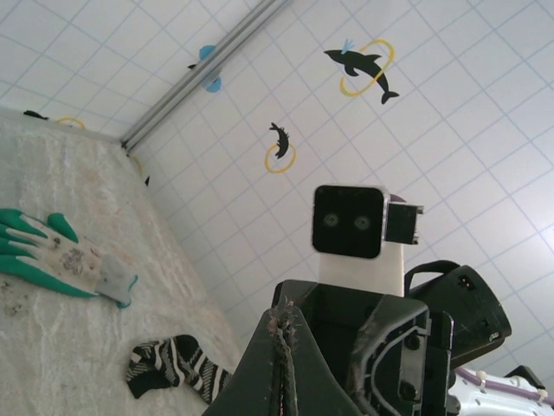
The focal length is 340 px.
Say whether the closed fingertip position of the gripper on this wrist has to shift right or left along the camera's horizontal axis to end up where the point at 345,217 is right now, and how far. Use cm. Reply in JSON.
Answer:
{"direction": "right", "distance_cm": 3.9}

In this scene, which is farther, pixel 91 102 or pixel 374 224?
pixel 91 102

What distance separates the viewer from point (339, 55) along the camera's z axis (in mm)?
753

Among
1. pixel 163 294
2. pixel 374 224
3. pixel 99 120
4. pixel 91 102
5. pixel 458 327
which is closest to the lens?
pixel 374 224

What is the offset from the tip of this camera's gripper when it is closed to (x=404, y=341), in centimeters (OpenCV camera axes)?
(5.9, 2.8, 6.2)

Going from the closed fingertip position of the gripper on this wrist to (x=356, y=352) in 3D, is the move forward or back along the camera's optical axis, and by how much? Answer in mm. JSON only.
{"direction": "forward", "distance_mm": 22}

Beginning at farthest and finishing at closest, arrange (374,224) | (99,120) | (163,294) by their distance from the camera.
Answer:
(99,120) → (163,294) → (374,224)

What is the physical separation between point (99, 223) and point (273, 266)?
379 millimetres

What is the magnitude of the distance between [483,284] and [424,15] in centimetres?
66.5

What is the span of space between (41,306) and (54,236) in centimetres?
10.2

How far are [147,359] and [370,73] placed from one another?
0.688m

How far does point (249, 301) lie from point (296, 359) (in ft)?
2.533

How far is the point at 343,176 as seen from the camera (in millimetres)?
751

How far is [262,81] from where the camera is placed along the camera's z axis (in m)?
0.806

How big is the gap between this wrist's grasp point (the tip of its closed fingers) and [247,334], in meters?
0.765

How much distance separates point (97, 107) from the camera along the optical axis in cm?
75.3

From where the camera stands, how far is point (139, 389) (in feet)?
1.519

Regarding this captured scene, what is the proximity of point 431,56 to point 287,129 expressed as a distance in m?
0.336

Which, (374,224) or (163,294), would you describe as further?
(163,294)

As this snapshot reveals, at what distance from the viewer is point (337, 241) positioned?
0.199m

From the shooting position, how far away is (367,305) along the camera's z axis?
178 millimetres

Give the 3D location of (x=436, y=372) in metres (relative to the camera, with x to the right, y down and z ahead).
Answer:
(0.080, 0.081, 0.168)

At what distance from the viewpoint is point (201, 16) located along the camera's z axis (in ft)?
2.329

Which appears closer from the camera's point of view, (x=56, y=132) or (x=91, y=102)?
(x=56, y=132)

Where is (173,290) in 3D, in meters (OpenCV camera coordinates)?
(-0.200, 0.158, 0.660)

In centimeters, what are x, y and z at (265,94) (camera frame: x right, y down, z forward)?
(-2.6, -27.4, 80.4)

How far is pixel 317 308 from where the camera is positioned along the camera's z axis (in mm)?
185
